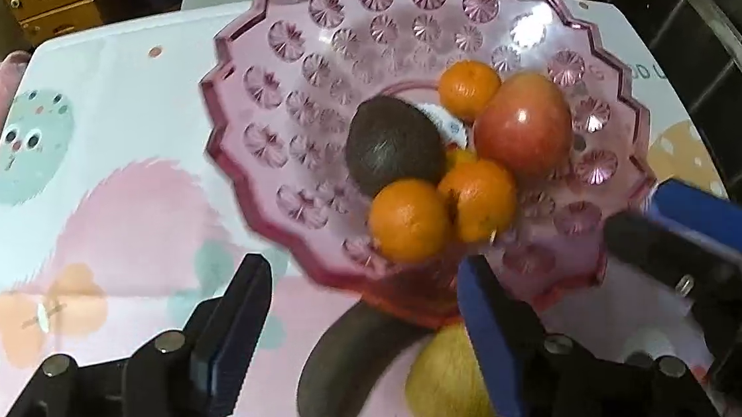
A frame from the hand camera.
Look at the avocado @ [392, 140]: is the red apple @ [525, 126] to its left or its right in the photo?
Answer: Right
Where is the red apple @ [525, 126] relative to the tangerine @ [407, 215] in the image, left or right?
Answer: Right
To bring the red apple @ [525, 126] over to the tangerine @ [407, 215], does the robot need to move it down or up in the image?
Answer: Down
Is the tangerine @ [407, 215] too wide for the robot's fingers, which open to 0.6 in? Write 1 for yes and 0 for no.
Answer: 1
